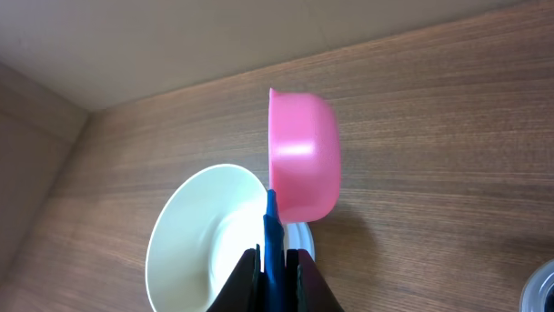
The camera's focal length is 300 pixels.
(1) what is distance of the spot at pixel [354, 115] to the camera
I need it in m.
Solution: It's roughly 0.389 m from the lens.
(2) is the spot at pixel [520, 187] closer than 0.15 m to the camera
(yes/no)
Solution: no
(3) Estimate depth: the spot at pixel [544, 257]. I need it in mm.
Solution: Close to 233 mm.
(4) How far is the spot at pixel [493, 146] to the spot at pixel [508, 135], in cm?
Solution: 1.7 cm or so.
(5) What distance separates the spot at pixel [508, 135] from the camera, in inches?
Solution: Depth: 11.1 in.
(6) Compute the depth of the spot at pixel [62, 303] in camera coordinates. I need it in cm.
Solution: Looks like 55.8 cm.
